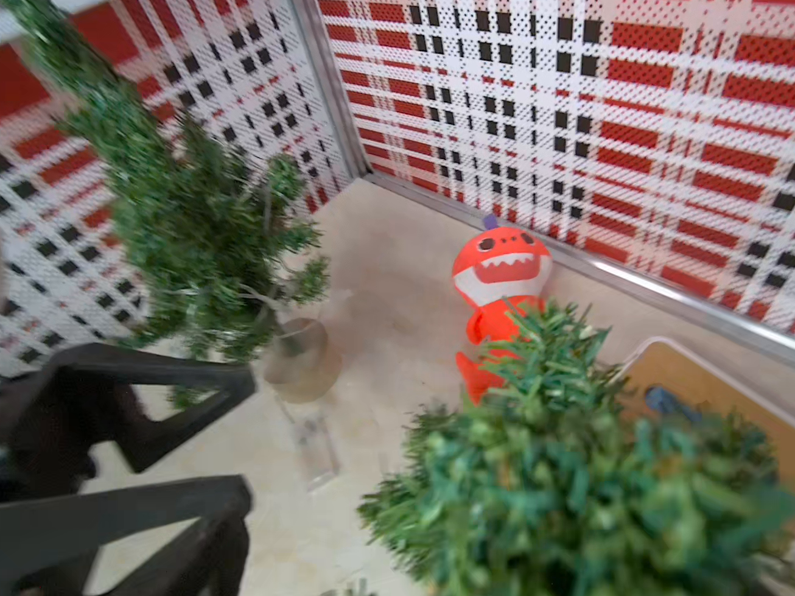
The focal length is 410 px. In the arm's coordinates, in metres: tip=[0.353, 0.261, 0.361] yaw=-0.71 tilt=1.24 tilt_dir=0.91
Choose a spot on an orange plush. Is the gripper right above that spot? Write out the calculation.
Orange plush: at (504, 260)
Where the gripper would land: below the image
Error right in the image ≈ 0.051 m
Error up in the image ≈ 0.354 m
Image right, in the arm's axes = (cos(yaw), sin(yaw)) = (cos(-0.71), sin(-0.71)) = (0.758, -0.652)
Image up, in the arm's axes = (-sin(yaw), cos(yaw)) = (0.652, 0.758)
Move = error right × image right + error up × image up = 0.051 × (0.758, -0.652) + 0.354 × (0.652, 0.758) = (0.269, 0.235) m
Target = tip + move = (0.353, 0.261) + (0.269, 0.235) = (0.622, 0.496) m
Distance to move = √(0.269² + 0.235²) = 0.357 m
Lined up (within 0.02 m)? 0.357 ≥ 0.02, so no
